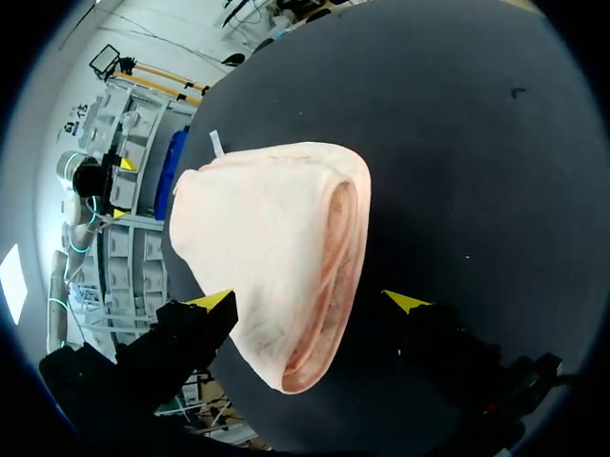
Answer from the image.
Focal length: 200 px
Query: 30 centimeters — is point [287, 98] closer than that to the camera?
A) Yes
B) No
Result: A
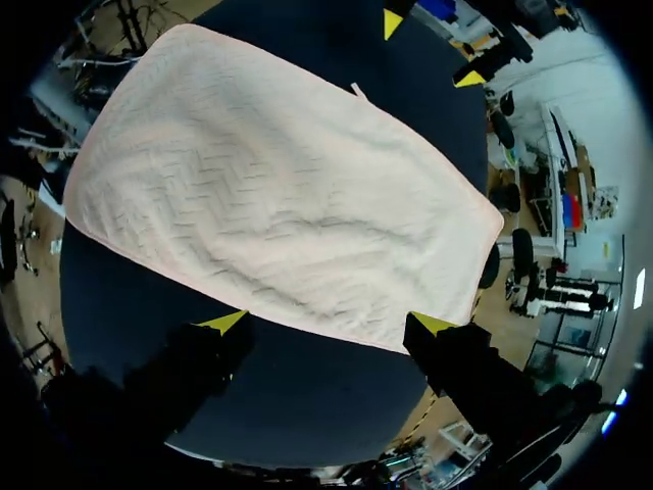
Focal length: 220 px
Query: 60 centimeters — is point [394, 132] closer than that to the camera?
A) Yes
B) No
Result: A
